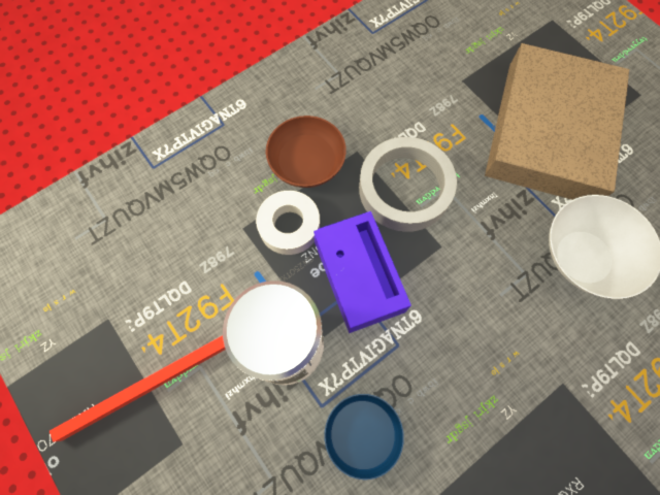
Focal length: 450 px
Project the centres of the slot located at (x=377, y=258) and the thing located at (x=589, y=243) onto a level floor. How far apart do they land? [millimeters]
215

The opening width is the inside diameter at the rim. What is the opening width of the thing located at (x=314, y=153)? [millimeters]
82

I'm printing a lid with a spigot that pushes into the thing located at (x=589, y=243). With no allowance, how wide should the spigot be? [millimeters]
101

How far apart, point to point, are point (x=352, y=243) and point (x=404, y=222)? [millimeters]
61

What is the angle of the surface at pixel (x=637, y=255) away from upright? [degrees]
33

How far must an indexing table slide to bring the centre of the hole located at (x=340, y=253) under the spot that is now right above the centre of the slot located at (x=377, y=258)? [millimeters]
36

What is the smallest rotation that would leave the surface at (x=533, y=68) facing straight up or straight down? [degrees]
0

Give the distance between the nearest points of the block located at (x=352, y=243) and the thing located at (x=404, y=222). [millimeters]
9

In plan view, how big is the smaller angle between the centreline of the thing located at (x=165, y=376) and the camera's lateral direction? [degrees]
30

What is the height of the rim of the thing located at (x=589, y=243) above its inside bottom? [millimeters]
37

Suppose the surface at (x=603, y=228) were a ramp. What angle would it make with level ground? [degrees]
51

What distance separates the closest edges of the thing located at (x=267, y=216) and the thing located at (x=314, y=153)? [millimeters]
5

